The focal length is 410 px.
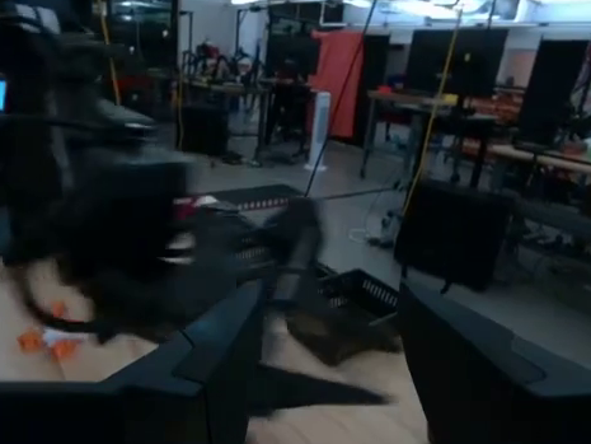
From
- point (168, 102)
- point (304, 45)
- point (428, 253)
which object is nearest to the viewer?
point (428, 253)

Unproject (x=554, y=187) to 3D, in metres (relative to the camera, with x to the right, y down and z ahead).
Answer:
(1.600, -0.212, 2.557)

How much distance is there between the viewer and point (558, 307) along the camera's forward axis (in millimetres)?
2404

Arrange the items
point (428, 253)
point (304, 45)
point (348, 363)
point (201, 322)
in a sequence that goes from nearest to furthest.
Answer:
point (201, 322) < point (348, 363) < point (428, 253) < point (304, 45)

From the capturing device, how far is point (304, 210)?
0.278 meters

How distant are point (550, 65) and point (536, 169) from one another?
3.320ft

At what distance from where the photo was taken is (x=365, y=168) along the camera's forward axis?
448.2cm

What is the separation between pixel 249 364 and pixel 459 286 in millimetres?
2593

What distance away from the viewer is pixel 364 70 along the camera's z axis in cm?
463.3

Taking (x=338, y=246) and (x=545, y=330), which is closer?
(x=545, y=330)

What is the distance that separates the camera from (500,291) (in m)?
2.483

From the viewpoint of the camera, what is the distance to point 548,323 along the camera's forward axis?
2.204m

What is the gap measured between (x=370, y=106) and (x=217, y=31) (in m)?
2.066

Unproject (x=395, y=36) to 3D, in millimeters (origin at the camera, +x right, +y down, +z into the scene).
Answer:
(1125, -2082, 4651)

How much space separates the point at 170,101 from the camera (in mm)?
4720

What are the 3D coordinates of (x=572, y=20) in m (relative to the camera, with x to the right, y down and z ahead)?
(2.820, -2.046, 4.215)

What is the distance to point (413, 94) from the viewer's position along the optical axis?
2800 millimetres

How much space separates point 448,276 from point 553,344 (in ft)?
2.040

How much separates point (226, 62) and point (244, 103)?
0.498 m

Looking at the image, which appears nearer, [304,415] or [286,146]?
[304,415]

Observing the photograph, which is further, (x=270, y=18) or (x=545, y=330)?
(x=270, y=18)

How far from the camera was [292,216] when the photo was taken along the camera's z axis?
27.5 centimetres

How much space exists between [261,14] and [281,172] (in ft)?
6.993
